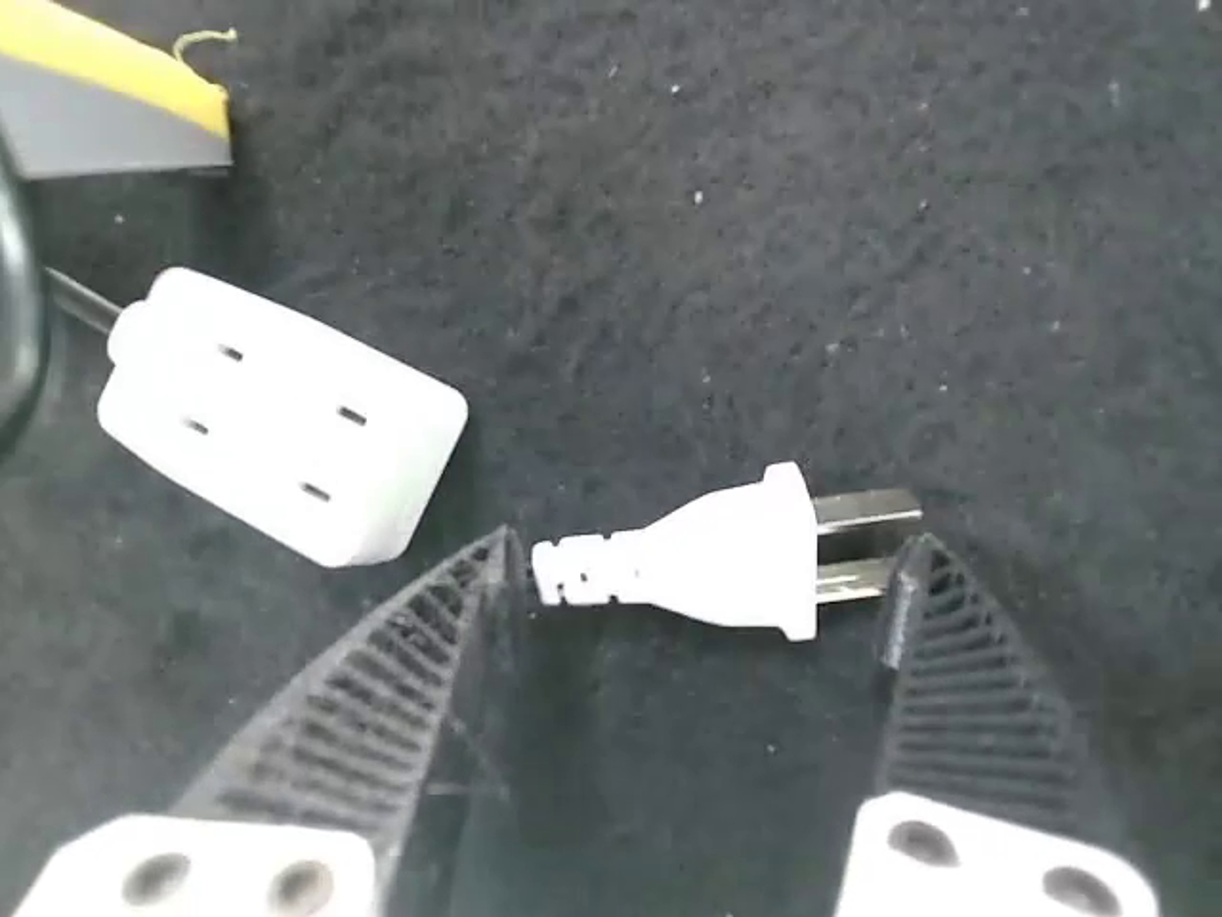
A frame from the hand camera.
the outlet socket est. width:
3.0 cm
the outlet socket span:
5.3 cm
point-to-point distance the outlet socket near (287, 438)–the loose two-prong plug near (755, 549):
6.7 cm
